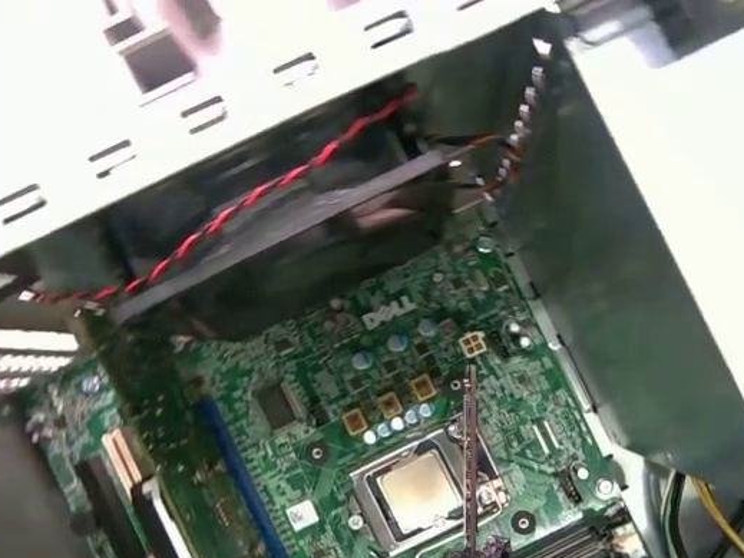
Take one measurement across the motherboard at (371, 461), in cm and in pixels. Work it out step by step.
True size ~ 24.9 cm
Opposite edges: (84, 537), (579, 407)
Size in the image = sqrt((579 - 84)**2 + (537 - 407)**2) = 512 px
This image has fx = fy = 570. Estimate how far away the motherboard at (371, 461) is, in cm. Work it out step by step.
Depth = focal length * true size / size in the image = 570 * 24.9 / 512 = 27.7 cm
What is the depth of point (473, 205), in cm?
27.9
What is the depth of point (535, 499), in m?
0.278
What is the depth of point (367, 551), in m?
0.275
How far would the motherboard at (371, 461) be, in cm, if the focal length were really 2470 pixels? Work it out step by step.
Depth = focal length * true size / size in the image = 2470 * 24.9 / 512 = 120.1 cm
